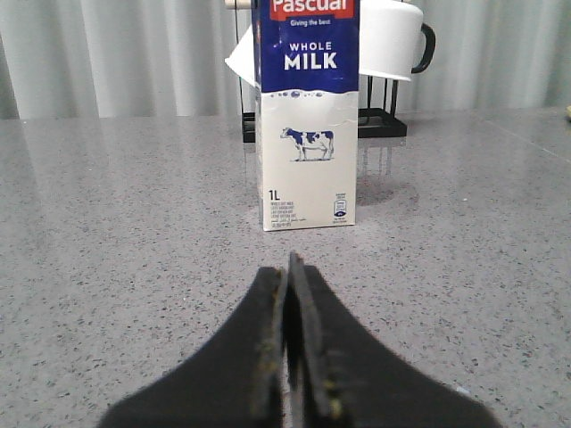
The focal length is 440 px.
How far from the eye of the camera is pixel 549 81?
0.774 meters

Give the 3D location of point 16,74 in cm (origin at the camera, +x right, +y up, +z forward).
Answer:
(-44.1, 19.6, 72.2)

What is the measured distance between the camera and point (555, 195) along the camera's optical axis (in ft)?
1.348

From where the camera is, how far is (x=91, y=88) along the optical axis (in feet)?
2.463

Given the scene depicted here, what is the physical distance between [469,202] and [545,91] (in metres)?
0.518

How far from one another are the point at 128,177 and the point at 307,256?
0.255 metres

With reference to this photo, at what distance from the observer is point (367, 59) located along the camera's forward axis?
0.541 metres

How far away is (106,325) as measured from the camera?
247mm

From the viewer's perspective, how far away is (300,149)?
0.323 m

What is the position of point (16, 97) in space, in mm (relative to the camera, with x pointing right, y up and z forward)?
(-449, 161, 734)

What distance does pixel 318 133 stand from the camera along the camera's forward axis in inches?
12.57

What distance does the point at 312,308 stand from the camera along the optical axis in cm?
9.2

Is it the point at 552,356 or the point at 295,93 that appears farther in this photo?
the point at 295,93

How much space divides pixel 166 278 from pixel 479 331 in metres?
0.192

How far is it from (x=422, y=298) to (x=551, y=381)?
0.253ft

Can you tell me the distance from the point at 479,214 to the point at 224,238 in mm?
217

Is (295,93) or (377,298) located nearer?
(377,298)

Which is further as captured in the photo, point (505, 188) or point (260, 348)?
point (505, 188)

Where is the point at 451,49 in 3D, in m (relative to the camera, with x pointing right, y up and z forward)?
(0.284, 0.249, 0.757)

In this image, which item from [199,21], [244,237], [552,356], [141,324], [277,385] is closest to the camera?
[277,385]

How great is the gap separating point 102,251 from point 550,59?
78.2cm

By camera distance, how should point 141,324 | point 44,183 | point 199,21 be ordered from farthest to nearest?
point 199,21 > point 44,183 > point 141,324

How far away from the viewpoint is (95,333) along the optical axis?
0.242 metres
